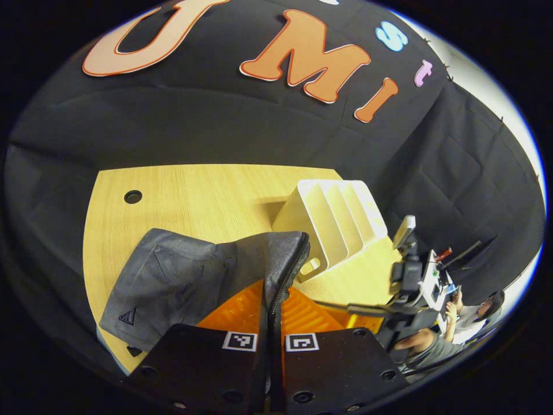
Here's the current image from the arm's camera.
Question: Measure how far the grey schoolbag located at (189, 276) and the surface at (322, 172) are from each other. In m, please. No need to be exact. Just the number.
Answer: 0.86

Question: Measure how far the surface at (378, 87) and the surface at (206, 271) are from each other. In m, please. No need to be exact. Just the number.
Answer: 0.93

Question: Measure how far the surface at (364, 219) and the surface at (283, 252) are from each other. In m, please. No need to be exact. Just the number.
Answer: 0.52

